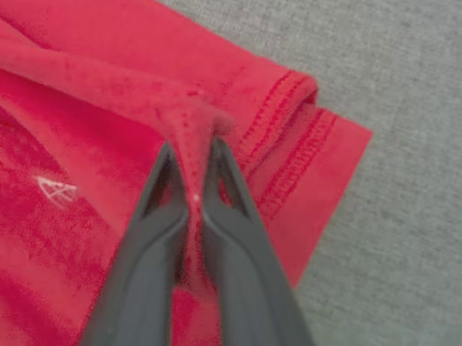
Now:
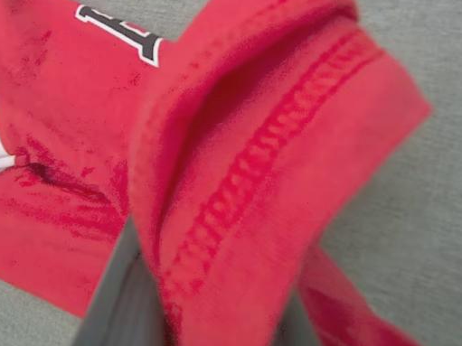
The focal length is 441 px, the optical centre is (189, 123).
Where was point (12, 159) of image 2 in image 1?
moved
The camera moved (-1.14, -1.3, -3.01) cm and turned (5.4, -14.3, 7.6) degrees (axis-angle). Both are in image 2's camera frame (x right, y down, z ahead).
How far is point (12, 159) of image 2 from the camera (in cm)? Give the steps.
Match in image 1: it moved, so can't triangulate
Estimated depth: about 22.1 cm
